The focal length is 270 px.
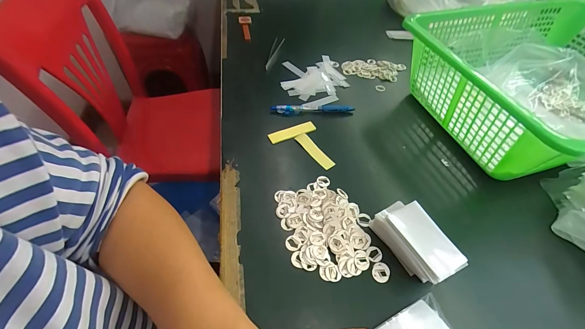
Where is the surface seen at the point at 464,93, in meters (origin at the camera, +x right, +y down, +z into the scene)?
(0.235, -0.097, 0.370)

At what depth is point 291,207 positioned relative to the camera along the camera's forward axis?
0.343 meters

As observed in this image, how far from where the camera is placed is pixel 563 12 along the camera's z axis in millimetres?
518

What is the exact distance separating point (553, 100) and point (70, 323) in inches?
28.19

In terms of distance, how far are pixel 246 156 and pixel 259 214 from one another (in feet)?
0.313

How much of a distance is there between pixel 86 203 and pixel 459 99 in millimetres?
458

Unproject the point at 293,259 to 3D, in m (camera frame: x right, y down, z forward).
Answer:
(0.001, 0.106, 0.304)

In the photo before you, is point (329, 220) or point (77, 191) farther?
point (329, 220)

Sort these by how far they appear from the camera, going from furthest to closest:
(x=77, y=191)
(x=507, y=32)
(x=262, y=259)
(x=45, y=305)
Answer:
(x=507, y=32) > (x=262, y=259) > (x=77, y=191) > (x=45, y=305)

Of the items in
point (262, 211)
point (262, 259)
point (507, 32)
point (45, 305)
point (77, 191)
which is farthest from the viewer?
point (507, 32)

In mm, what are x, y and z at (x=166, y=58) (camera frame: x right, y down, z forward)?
(-530, -449, 1147)

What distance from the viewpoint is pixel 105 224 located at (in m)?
0.251

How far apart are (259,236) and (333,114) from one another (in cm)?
24.8

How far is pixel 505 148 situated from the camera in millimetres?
346

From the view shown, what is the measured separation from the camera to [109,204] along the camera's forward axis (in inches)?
9.90

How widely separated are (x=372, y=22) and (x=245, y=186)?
1000mm

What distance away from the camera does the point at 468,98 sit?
1.206ft

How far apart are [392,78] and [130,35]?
111.9 cm

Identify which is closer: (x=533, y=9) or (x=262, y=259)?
(x=262, y=259)

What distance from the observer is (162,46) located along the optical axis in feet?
3.682

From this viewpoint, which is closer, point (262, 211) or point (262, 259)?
point (262, 259)

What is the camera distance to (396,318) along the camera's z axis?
26.2 centimetres

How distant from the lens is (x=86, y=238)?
0.243 meters
